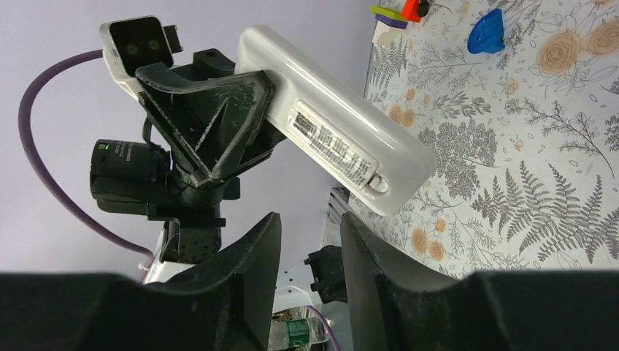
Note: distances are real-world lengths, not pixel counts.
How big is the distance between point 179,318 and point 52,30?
2.374ft

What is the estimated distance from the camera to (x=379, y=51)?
62.3cm

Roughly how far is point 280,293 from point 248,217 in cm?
32.5

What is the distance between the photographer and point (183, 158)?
23.4cm

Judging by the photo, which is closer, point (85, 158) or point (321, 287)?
point (321, 287)

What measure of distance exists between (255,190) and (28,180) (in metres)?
0.454

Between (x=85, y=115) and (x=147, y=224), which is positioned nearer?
(x=85, y=115)

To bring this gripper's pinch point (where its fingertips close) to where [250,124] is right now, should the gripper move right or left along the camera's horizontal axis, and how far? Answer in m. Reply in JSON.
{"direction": "left", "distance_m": 0.036}

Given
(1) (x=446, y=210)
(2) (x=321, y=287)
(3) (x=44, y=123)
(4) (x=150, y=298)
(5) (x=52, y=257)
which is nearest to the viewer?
(4) (x=150, y=298)

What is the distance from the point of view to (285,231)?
0.849 m

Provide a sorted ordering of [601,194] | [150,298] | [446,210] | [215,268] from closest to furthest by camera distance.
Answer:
[150,298] < [215,268] < [601,194] < [446,210]

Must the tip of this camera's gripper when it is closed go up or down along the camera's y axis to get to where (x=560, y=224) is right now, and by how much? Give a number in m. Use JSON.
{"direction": "down", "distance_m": 0.025}

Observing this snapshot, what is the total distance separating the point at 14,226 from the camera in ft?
2.121

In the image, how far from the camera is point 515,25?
35.0cm

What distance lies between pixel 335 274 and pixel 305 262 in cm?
5.5

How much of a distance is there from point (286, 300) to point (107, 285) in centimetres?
50.7

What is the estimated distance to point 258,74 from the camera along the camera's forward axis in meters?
0.169

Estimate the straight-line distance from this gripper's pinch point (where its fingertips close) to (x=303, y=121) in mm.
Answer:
58

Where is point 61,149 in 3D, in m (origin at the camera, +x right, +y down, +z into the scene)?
(-0.499, -0.059, 0.621)

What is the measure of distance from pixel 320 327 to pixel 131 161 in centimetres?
71.0

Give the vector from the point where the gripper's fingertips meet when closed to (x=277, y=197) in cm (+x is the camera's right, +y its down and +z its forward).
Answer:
(-8.8, 2.9, 65.8)

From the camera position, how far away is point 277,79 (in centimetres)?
17.6

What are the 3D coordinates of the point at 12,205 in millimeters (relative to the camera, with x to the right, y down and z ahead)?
(-605, 54, 631)

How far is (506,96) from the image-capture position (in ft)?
1.178

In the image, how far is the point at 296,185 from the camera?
813 mm

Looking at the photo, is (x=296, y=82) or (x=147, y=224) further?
(x=147, y=224)

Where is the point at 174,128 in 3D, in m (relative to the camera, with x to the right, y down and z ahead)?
(-0.097, -0.036, 0.221)
